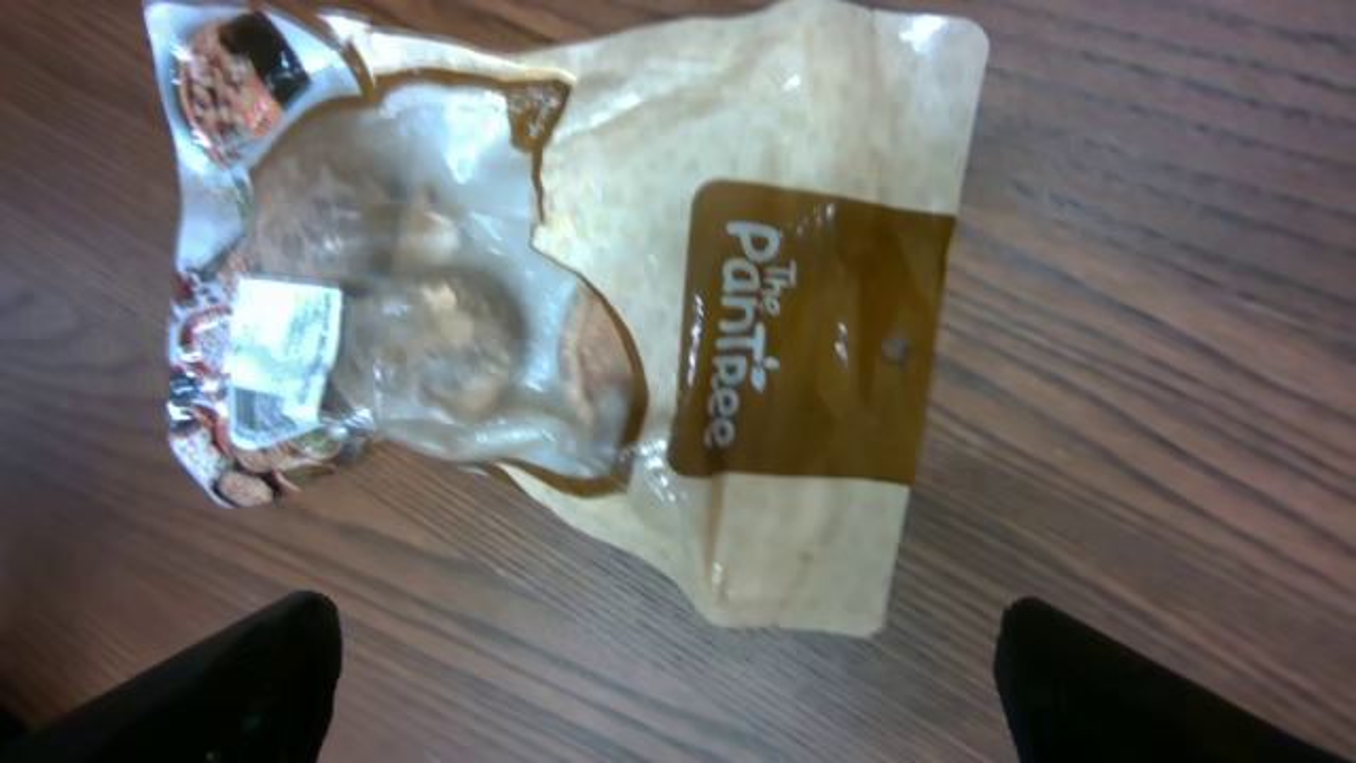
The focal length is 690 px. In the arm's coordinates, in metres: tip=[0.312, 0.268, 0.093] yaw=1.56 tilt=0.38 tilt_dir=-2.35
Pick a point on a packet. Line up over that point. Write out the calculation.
Packet: at (708, 374)
Where the gripper would land: (759, 474)
Error right in the image ≈ -0.012 m
Error up in the image ≈ 0.024 m
Image right, in the arm's axes = (cos(yaw), sin(yaw)) = (cos(1.56), sin(1.56)) = (0.011, 1.000)
Image up, in the arm's axes = (-sin(yaw), cos(yaw)) = (-1.000, 0.011)
Move = error right × image right + error up × image up = -0.012 × (0.011, 1.000) + 0.024 × (-1.000, 0.011) = (-0.024, -0.012) m
Goal = tip + move = (0.312, 0.268) + (-0.024, -0.012) = (0.288, 0.256) m
Length of the move = √((-0.024)² + (-0.012)²) = 0.027 m
Lined up to begin with (within 0.02 m)? 0.027 ≥ 0.02, so no
